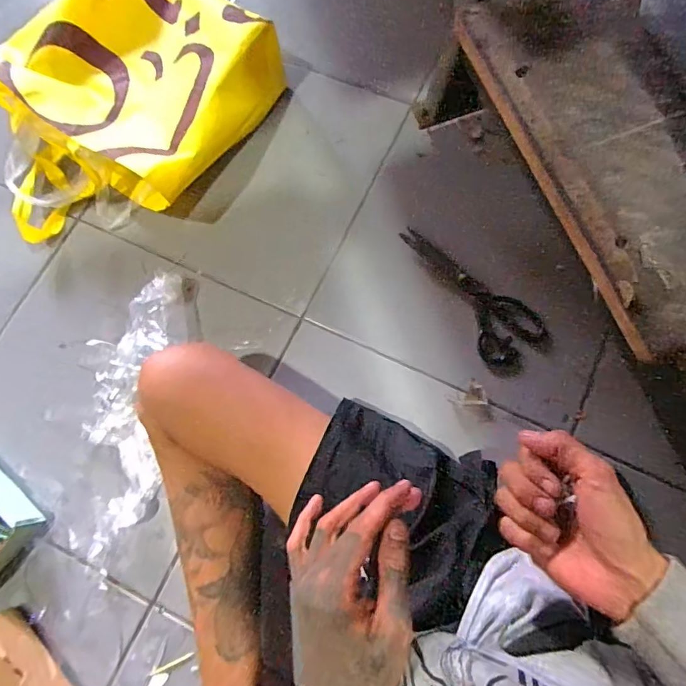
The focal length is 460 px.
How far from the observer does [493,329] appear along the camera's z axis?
63.9 centimetres

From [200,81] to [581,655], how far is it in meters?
0.780

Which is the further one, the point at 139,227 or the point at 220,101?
the point at 139,227

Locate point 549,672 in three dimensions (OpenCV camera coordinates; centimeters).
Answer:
(15.6, 24.4, 35.2)

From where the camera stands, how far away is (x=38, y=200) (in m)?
0.725

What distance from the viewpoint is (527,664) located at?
0.358m

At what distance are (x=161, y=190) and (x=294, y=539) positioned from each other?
50.9 centimetres

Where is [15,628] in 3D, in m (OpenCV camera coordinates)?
(-0.385, 0.334, 0.604)

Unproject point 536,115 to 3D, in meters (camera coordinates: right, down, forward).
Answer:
(0.188, -0.221, 0.417)

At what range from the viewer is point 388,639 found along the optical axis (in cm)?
31.3

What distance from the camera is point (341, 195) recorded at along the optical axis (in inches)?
33.64

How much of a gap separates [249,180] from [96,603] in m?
0.619

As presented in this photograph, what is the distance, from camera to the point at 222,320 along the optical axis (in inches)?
28.67

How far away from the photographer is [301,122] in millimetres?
762

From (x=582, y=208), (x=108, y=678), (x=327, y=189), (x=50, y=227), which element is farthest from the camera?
(x=327, y=189)

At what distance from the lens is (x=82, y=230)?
74.0 centimetres

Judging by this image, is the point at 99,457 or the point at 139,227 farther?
the point at 139,227

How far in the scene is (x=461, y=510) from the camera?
19.49 inches

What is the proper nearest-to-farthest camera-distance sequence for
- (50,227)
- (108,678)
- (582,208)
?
(582,208) < (108,678) < (50,227)

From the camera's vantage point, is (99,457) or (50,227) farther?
(50,227)

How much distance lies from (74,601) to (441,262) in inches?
24.87

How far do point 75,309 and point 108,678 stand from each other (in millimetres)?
490

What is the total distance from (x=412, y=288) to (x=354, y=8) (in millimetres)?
693
